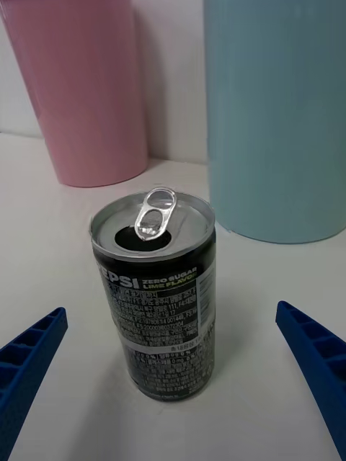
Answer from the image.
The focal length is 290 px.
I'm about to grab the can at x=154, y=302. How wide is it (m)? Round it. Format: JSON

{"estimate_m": 0.05}

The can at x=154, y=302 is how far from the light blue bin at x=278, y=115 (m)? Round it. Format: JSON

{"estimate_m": 0.17}

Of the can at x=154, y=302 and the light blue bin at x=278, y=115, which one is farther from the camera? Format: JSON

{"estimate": "light blue bin"}

